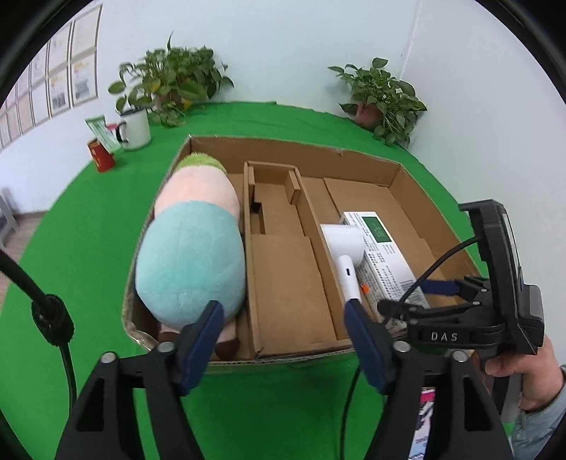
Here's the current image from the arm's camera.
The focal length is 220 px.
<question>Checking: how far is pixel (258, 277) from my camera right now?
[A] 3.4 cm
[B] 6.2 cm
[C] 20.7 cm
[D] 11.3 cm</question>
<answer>[C] 20.7 cm</answer>
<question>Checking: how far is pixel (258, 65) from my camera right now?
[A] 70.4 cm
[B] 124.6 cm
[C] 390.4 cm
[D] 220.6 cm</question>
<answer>[A] 70.4 cm</answer>
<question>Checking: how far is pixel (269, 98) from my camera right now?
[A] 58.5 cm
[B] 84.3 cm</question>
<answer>[B] 84.3 cm</answer>
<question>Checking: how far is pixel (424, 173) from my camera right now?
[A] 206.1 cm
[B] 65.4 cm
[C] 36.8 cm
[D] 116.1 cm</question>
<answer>[B] 65.4 cm</answer>
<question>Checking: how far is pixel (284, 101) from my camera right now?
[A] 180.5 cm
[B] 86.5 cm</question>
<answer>[B] 86.5 cm</answer>
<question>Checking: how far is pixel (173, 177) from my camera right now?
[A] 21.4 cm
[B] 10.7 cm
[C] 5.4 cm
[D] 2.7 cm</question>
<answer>[A] 21.4 cm</answer>
